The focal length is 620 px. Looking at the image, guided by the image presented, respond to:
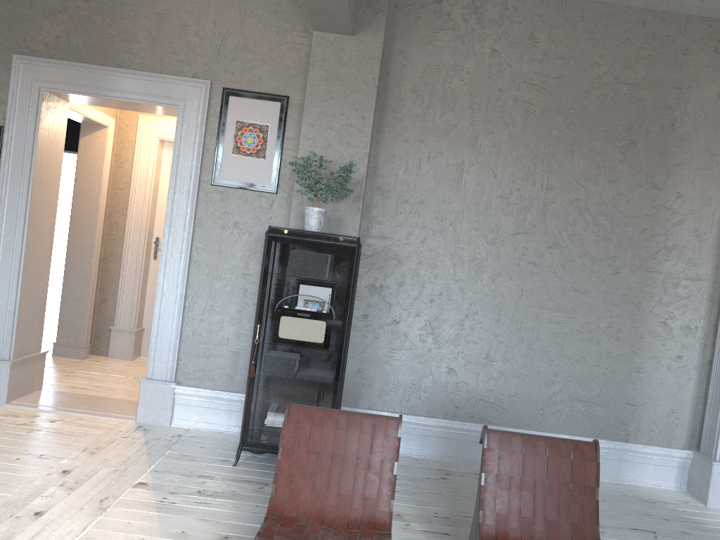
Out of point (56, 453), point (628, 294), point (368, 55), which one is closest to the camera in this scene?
point (56, 453)

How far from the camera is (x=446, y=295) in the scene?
4355mm

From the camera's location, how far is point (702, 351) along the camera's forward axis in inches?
173

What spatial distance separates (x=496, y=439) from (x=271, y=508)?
97 centimetres

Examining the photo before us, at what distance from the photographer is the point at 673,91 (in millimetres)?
4326

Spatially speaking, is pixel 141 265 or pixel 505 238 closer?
pixel 505 238

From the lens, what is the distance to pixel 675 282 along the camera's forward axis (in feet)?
14.3

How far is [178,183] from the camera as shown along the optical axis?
429cm

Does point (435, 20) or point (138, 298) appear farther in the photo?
point (138, 298)

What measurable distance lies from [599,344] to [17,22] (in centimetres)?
459

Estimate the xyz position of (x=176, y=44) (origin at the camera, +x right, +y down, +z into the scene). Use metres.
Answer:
(-1.45, -1.55, 4.27)

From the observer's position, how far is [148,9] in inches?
168

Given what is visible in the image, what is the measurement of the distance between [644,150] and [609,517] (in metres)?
2.44

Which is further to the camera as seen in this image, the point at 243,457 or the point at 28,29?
the point at 28,29

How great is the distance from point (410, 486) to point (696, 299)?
2384mm

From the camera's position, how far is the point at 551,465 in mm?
2632

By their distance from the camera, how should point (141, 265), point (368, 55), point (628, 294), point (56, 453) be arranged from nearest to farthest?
point (56, 453)
point (368, 55)
point (628, 294)
point (141, 265)

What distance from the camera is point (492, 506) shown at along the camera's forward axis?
2569mm

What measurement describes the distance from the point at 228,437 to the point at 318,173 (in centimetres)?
190

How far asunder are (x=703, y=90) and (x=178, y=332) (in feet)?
13.2

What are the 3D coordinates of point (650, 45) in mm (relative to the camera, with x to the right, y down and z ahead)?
(1828, -1557, 4315)

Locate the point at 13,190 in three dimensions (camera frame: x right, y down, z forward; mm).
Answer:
(-2563, -543, 4277)

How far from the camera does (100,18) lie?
14.0 ft
